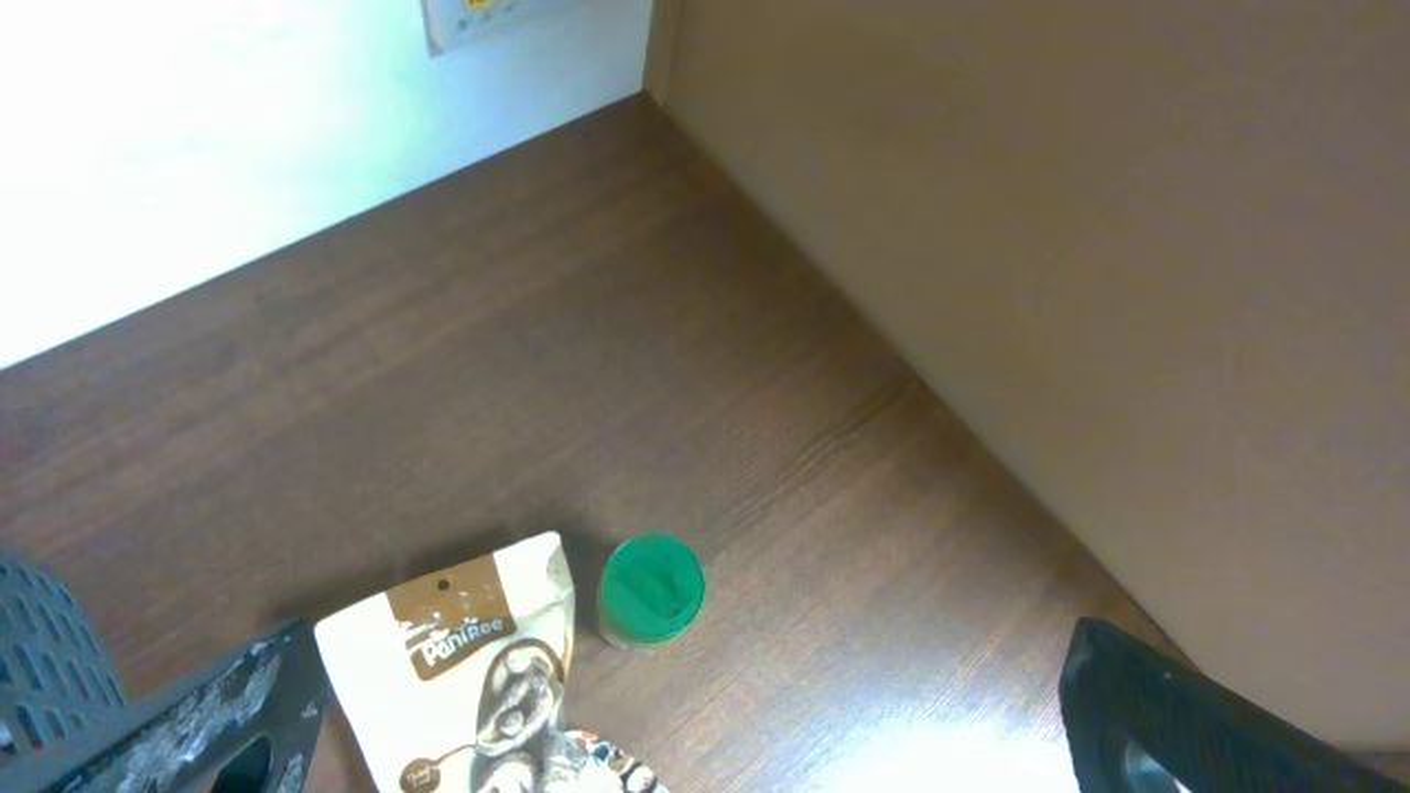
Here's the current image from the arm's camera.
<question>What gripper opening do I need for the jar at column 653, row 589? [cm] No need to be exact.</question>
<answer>6 cm</answer>
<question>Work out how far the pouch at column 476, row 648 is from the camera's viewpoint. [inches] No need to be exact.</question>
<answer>18 in</answer>
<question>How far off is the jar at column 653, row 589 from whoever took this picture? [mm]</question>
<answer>449 mm</answer>
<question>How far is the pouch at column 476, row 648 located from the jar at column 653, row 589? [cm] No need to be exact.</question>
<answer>12 cm</answer>
